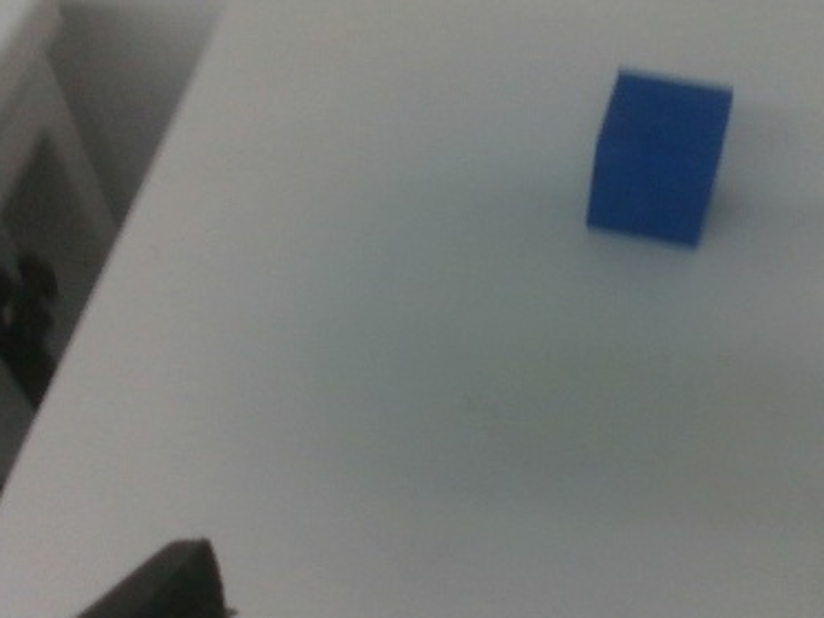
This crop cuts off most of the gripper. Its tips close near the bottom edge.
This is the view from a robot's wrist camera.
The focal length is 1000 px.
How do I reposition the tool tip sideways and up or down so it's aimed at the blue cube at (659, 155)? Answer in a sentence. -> The lateral and vertical move bringing the gripper in line with the blue cube at (659, 155) is 5.4 centimeters right and 0.4 centimeters up.
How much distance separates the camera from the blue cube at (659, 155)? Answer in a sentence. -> In this image, the depth of the blue cube at (659, 155) is roughly 37.5 centimeters.
